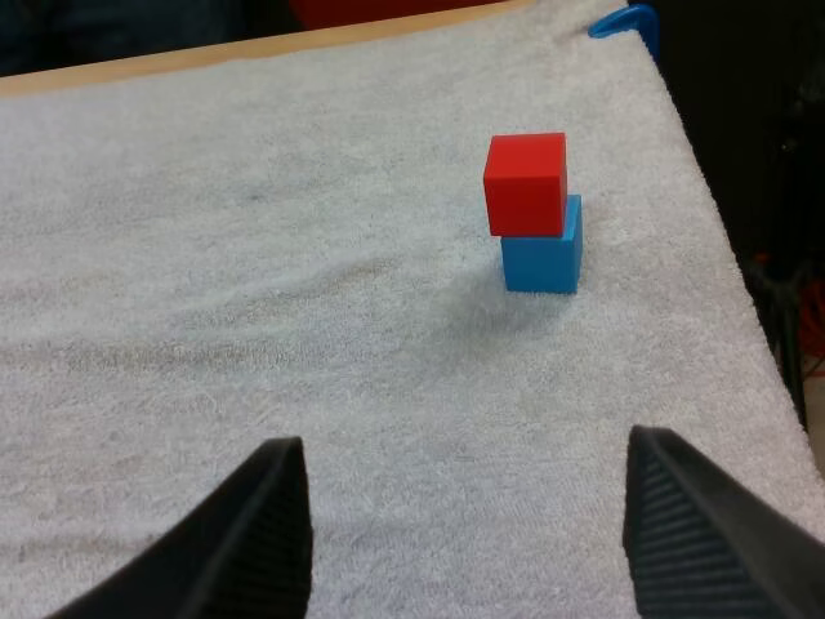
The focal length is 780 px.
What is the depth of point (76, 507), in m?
0.39
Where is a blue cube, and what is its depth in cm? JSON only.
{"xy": [539, 263], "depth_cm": 43.0}
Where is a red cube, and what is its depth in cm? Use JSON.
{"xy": [525, 173], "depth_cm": 39.5}
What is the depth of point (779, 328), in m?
0.91
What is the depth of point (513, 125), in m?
0.56
